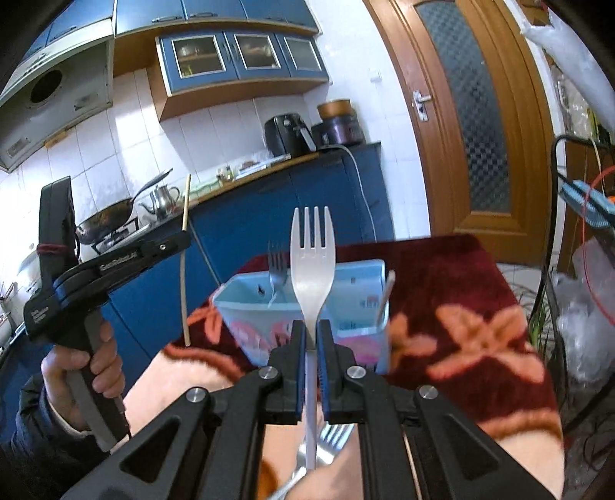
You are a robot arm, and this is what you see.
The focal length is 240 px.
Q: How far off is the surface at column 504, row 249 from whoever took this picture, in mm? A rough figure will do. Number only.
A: 1019
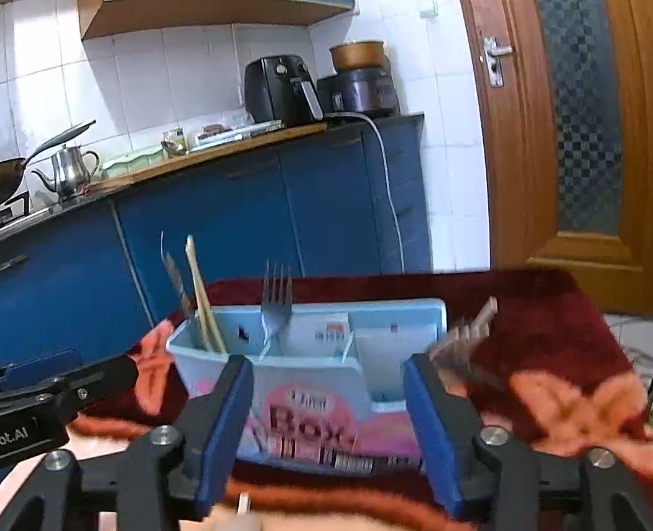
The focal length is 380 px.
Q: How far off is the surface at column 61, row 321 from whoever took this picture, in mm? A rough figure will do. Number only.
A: 631
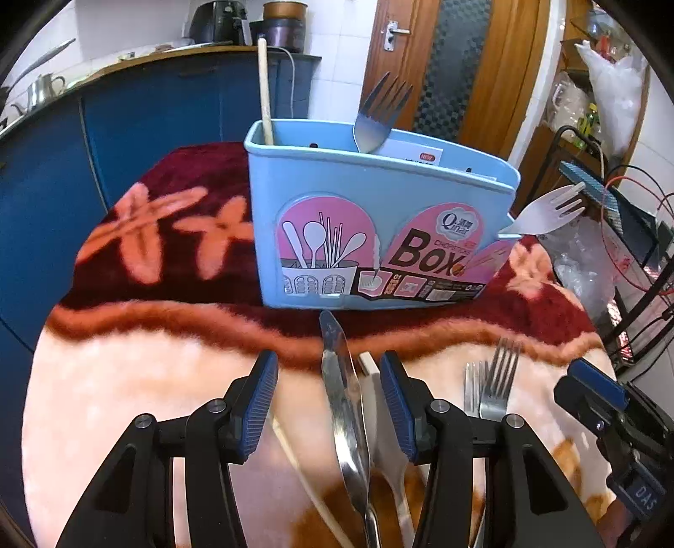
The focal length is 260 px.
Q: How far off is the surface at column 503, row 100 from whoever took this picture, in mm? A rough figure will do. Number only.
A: 825
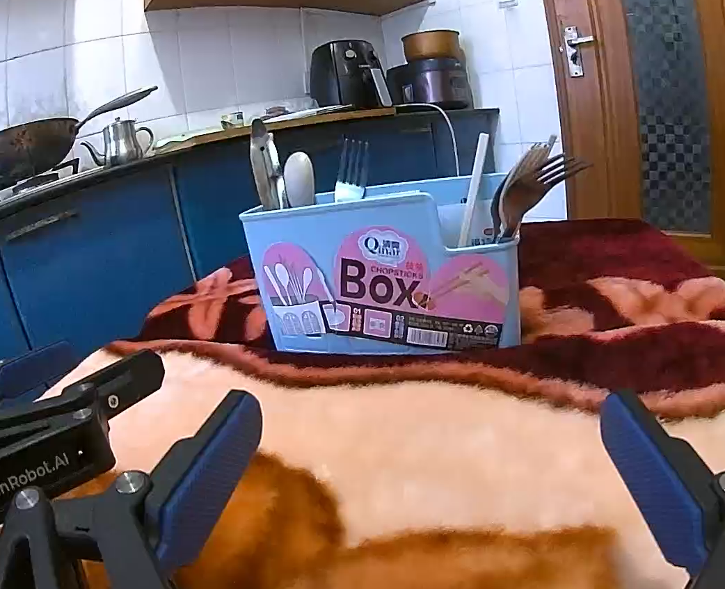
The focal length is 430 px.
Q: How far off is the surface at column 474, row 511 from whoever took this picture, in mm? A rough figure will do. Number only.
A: 150
